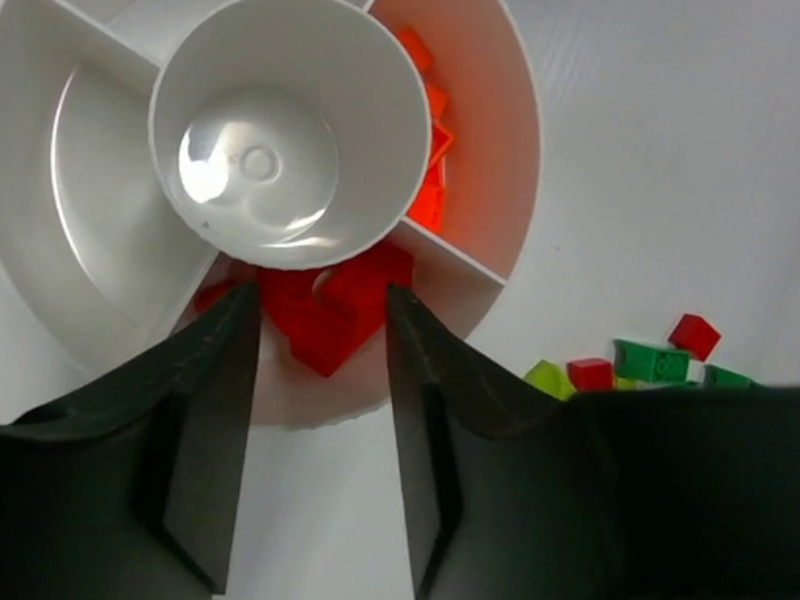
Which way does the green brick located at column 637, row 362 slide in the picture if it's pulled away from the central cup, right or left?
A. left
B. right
B
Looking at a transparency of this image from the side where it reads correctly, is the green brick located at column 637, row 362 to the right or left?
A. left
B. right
B
